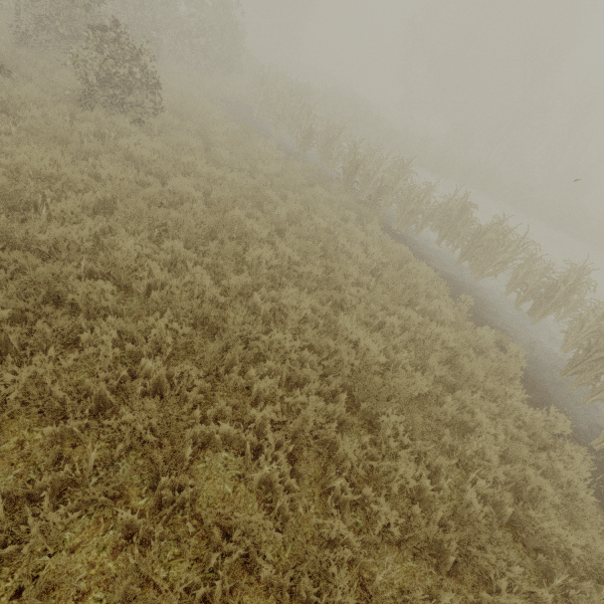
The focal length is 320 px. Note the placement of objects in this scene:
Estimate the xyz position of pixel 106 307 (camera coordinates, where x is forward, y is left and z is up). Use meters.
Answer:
(4.59, 2.77, -0.08)

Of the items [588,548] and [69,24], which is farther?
[69,24]

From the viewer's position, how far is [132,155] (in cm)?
786

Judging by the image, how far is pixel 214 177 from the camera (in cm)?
824

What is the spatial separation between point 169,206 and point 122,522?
599cm

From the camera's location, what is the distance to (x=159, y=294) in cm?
486

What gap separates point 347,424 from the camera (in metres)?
4.40

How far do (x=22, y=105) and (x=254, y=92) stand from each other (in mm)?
11291

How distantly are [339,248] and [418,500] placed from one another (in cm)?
544

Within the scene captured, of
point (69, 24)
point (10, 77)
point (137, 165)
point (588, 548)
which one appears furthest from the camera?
point (69, 24)

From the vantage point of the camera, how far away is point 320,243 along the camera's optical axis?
7.49m

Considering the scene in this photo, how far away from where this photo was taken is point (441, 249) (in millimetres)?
11533

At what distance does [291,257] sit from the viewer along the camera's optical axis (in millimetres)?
6522

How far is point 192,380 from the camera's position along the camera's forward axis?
419 centimetres

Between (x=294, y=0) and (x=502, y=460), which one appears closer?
(x=502, y=460)

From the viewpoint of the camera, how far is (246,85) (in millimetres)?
19977

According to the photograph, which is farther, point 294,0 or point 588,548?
point 294,0

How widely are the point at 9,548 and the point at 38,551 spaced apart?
1.36 ft

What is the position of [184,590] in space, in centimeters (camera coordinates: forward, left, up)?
(284, 102, -251)

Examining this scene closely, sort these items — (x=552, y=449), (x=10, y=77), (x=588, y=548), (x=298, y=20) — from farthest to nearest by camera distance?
1. (x=298, y=20)
2. (x=10, y=77)
3. (x=552, y=449)
4. (x=588, y=548)

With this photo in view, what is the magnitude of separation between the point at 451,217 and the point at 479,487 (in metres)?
8.94
